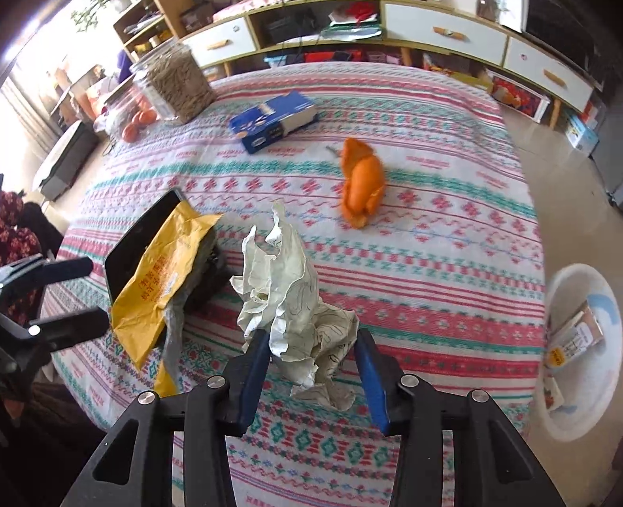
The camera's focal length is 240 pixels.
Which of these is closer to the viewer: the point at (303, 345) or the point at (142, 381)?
The point at (303, 345).
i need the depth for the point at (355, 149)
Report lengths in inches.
7.2 inches.
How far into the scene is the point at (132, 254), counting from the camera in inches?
7.8 inches.
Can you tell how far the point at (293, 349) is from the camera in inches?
3.8 inches.
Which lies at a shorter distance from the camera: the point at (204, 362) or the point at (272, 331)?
The point at (272, 331).
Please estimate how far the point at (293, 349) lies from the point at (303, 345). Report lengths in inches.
0.2 inches.
